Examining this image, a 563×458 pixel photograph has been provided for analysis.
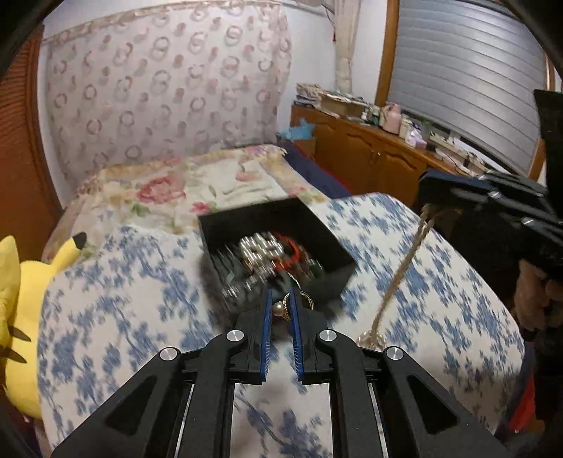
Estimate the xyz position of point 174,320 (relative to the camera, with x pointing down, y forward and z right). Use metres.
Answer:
(0.082, 0.190, -0.109)

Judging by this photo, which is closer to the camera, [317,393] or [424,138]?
[317,393]

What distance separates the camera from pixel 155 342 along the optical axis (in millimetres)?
168

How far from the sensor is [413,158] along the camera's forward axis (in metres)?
1.101

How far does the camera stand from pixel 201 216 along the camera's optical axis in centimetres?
22.5

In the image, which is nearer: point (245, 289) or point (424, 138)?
point (245, 289)

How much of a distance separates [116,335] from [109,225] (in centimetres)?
72.1

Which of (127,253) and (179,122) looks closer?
(127,253)

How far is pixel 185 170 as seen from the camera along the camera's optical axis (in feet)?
3.468

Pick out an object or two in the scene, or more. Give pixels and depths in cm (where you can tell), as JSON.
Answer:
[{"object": "small gold pearl ring", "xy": [279, 310]}, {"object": "blue-flowered bed cover", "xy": [123, 299], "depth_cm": 19.4}, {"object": "pearl necklace", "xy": [401, 271]}, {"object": "black jewelry box", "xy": [316, 229], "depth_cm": 24.8}]

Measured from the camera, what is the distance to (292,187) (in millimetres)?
990

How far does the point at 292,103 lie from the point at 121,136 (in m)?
1.718

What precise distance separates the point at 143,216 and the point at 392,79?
213.7 centimetres

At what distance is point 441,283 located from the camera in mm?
261

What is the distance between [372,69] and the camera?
1405 millimetres

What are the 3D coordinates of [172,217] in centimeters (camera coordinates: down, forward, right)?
(-8.4, 73.6, -40.5)

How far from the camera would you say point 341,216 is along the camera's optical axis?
355 millimetres

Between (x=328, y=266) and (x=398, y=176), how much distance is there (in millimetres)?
1316
